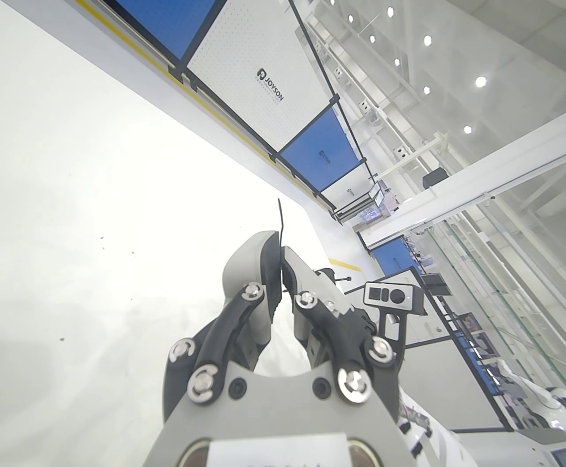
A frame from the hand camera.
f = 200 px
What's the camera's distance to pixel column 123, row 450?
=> That's 5.5 in.
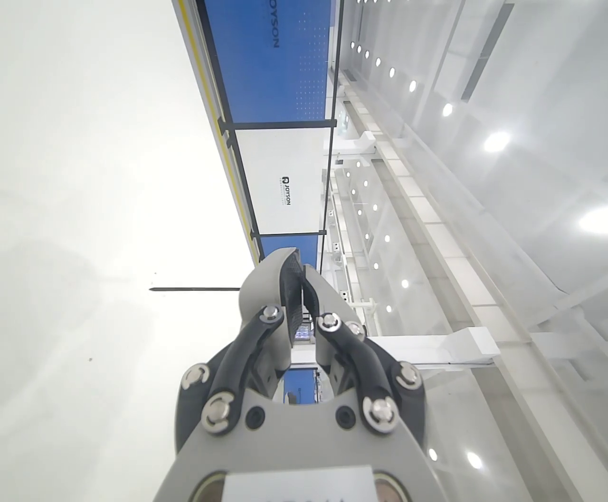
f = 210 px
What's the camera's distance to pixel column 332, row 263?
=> That's 202.9 in.
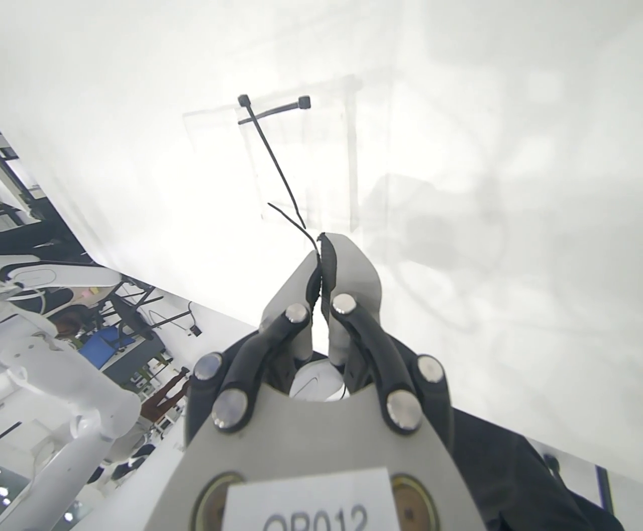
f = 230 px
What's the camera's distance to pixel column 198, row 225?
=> That's 11.1 in.
